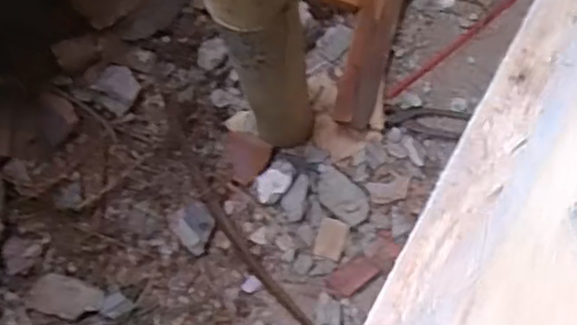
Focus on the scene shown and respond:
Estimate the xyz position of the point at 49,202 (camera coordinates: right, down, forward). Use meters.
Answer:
(-0.323, 0.054, 1.017)

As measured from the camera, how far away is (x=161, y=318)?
37.96 inches

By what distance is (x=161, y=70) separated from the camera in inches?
40.78

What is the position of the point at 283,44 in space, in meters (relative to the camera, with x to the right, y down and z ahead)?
(-0.003, -0.112, 0.660)

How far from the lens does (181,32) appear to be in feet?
3.39

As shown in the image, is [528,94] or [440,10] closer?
[528,94]

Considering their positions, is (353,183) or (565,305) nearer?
(565,305)

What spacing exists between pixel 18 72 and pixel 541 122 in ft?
2.67

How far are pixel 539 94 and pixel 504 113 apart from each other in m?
0.03

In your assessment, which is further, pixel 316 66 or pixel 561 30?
pixel 316 66

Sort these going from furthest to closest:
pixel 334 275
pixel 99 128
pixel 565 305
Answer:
pixel 99 128
pixel 334 275
pixel 565 305

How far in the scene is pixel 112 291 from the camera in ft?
3.23

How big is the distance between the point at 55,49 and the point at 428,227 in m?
0.73

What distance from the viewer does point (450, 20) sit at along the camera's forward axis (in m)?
0.98

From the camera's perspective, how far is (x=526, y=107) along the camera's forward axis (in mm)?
495

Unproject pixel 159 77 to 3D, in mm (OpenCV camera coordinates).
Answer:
(-181, -124, 1035)

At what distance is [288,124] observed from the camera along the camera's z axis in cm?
83.0

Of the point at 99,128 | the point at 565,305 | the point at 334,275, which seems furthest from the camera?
the point at 99,128

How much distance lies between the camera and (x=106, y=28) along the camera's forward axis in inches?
40.75

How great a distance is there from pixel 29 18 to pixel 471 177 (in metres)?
0.80

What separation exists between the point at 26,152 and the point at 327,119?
42.1 centimetres

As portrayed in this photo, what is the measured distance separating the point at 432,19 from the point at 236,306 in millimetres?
490

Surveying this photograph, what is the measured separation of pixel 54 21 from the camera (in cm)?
108.6
